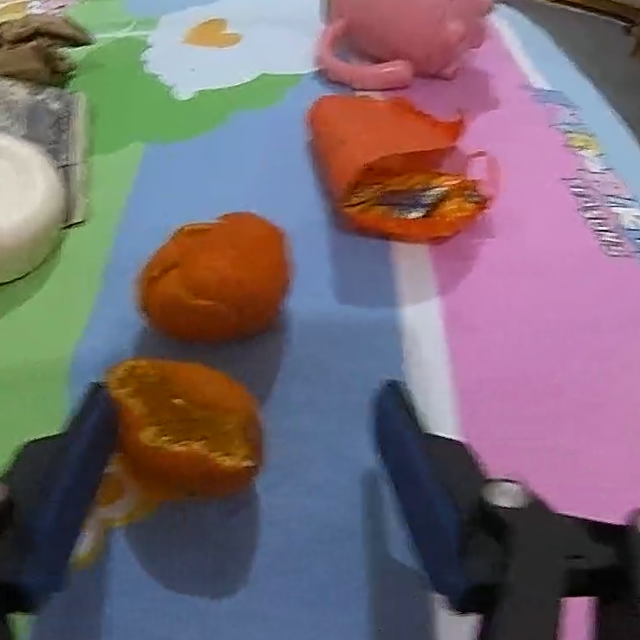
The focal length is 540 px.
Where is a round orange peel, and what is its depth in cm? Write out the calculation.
Pixel: (215, 289)
Edges: (137, 290), (292, 268)
Span in the image = √((292 - 137)² + (290 - 268)²) = 157 px
Actual span ≈ 4.2 cm
Depth = focal length · actual span / span in the image = 540 · 4.2 / 157 = 14.4 cm
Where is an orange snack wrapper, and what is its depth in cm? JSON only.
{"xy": [401, 185], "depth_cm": 17.6}
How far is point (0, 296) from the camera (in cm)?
16.6
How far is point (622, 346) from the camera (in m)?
0.144
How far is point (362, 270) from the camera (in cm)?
17.2
